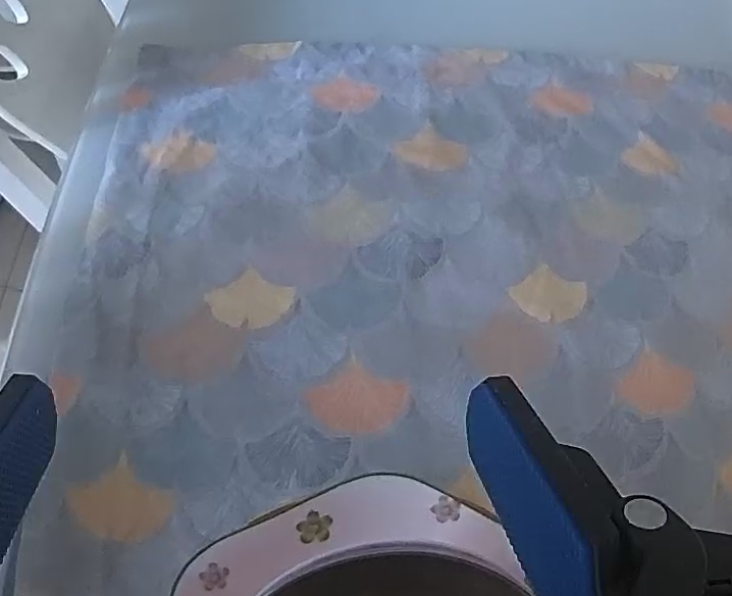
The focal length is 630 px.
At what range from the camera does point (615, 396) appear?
364mm

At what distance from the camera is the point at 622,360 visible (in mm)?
377

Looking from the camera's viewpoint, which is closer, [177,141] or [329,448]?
[329,448]

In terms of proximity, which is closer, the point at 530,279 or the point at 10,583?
the point at 10,583

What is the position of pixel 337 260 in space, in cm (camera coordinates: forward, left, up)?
(40.0, 1.8, 2.4)

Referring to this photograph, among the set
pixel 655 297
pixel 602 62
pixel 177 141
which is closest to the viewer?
pixel 655 297

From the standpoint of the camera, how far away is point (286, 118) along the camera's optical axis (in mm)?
469

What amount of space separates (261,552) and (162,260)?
206 millimetres

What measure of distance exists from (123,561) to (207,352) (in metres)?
0.132

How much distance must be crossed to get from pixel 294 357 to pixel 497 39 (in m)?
0.371

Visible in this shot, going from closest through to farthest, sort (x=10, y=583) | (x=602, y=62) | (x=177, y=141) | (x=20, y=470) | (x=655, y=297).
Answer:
(x=20, y=470) → (x=10, y=583) → (x=655, y=297) → (x=177, y=141) → (x=602, y=62)

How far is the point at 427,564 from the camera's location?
0.184 metres

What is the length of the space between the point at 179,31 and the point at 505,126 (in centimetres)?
30.9

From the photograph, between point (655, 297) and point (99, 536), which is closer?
point (99, 536)

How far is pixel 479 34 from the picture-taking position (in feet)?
1.800

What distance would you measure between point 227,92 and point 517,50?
27.0 centimetres

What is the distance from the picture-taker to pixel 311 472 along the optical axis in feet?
1.077

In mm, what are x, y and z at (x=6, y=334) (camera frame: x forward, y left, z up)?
(1149, 737, -93)

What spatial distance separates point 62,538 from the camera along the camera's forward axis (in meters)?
0.292

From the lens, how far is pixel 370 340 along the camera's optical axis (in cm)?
37.2

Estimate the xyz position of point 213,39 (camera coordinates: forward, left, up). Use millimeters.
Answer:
(521, 134, 233)

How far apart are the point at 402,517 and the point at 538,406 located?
0.121 meters

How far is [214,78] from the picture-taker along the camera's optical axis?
0.490 meters
